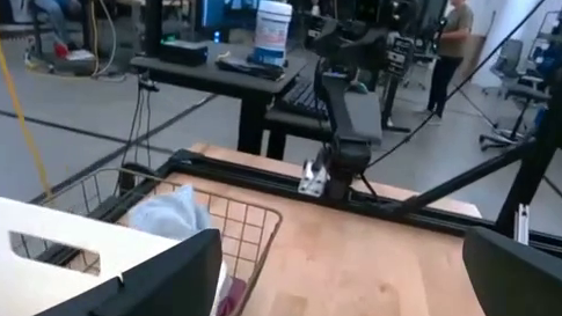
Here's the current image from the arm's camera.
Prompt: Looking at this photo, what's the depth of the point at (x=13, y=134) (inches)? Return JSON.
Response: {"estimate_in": 110.2}

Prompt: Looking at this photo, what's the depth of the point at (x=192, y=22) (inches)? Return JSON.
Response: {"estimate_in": 40.5}

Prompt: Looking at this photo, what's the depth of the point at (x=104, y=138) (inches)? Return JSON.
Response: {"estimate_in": 117.1}

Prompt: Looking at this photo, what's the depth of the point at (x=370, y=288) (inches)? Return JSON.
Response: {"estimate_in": 23.0}

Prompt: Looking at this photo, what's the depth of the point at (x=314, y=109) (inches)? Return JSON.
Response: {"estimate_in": 44.6}

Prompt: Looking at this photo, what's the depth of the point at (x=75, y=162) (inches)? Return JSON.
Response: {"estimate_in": 101.3}

